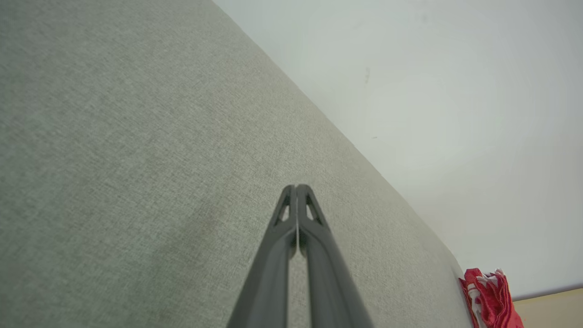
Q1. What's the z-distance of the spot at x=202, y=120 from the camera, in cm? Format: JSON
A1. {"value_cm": 17.7}

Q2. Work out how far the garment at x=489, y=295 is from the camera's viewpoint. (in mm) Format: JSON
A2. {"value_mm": 400}

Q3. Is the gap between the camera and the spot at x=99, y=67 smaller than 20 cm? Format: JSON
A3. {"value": true}

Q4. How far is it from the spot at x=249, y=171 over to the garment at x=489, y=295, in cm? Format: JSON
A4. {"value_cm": 52.9}

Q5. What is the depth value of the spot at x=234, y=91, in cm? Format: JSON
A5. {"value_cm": 22.5}

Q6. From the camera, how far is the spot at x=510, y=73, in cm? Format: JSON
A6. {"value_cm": 48.8}

